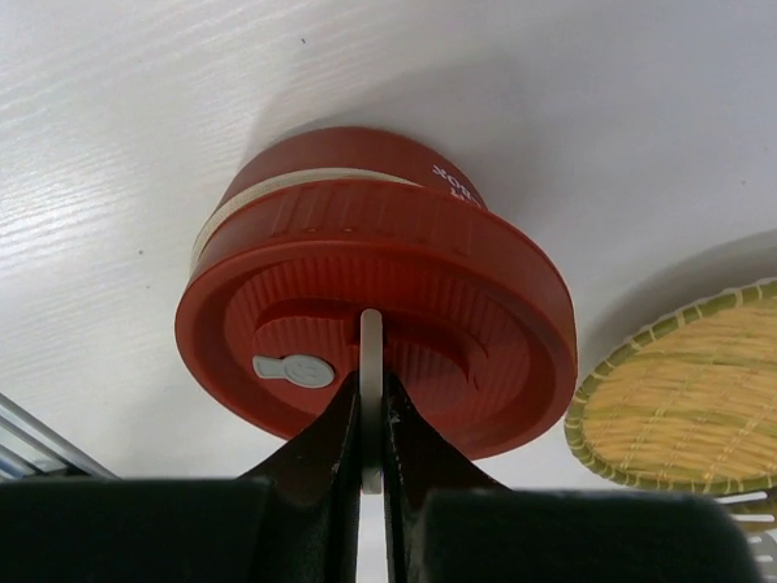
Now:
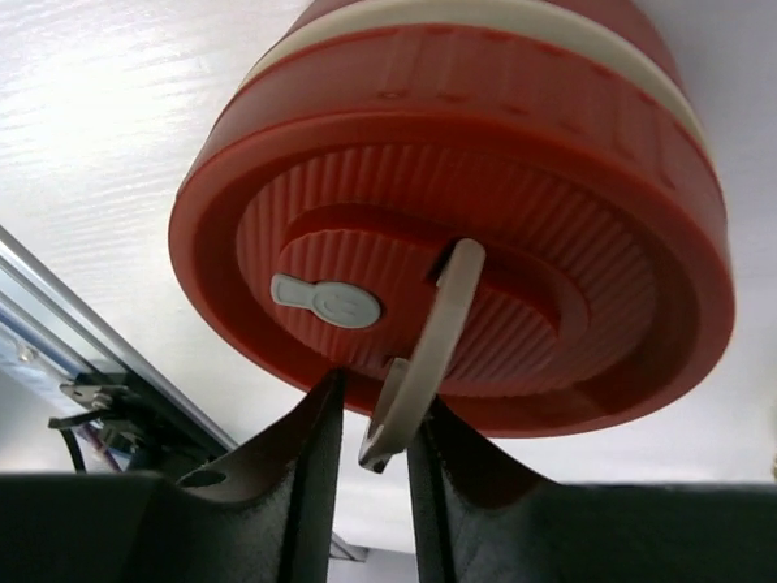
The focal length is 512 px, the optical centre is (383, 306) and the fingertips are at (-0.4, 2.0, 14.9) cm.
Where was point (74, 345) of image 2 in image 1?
[19, 451]
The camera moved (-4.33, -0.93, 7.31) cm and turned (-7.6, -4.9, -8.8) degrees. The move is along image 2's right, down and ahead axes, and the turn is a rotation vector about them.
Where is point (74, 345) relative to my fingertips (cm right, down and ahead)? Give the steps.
In image 1: (19, 451)
Lens distortion: small
Corrected for the turn = (19, 451) rotated by (7.6, 4.9, 8.8) degrees = (76, 325)
Parallax in y = 325 − 345 = -20 px
Pixels from centre = 325 − 306 = 19 px
Depth = (focal length × move down − pixels from centre × move ahead) ÷ parallax = (512 × (-0.93) − 19 × 7.31) ÷ (-20) = (-476.16 − 138.89) ÷ (-20) = -615.05 ÷ (-20) = 30.8 cm
Right of the camera ≈ -18.8 cm
Down from the camera ≈ 2.4 cm
From the fingertips = (right, down, depth) − fingertips = (-18.8, 2.4, 30.8) − (-0.4, 2.0, 14.9) = (-18.4, 0.4, 15.9) cm
Would closing now pinch that exact spot? no
